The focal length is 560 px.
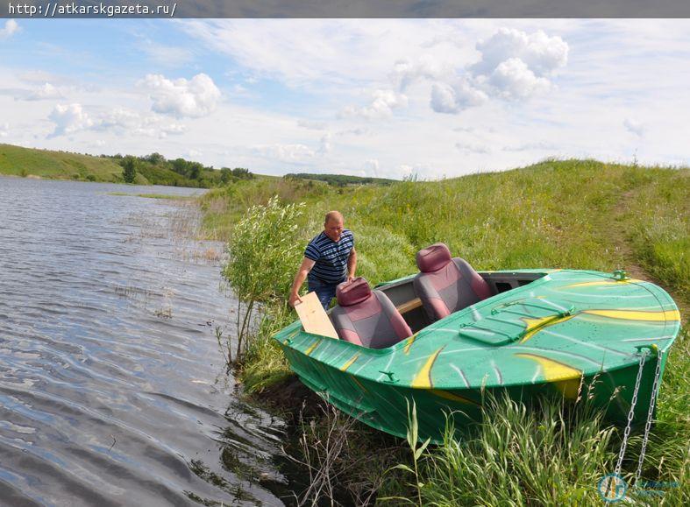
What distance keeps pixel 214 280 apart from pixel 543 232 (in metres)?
8.77

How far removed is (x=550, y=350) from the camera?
4449 mm

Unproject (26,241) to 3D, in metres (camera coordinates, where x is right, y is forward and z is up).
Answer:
(-11.47, 20.28, 0.44)

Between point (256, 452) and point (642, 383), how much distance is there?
4.04 metres

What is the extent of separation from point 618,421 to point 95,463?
16.5 feet

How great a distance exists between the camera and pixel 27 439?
20.7 ft

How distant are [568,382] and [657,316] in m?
1.46

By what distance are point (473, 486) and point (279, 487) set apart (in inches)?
92.5

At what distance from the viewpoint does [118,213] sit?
35688mm

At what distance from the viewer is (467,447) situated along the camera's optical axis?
13.8 ft

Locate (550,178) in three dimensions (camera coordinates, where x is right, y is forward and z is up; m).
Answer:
(6.91, 18.95, 2.54)

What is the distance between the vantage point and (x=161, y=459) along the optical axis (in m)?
6.04

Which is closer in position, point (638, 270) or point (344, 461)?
point (344, 461)

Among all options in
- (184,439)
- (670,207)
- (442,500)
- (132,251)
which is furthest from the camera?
(132,251)

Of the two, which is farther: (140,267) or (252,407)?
(140,267)

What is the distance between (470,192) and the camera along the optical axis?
56.0 ft

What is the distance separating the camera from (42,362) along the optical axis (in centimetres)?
859

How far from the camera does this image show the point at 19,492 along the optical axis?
5.30 meters

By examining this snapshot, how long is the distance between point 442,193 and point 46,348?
447 inches

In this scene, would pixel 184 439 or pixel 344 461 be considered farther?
pixel 184 439

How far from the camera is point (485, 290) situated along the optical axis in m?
7.08

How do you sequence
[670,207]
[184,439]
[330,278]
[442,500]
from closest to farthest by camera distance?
[442,500] → [184,439] → [330,278] → [670,207]

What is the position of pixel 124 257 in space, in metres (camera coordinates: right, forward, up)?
(-7.24, 18.52, -0.12)
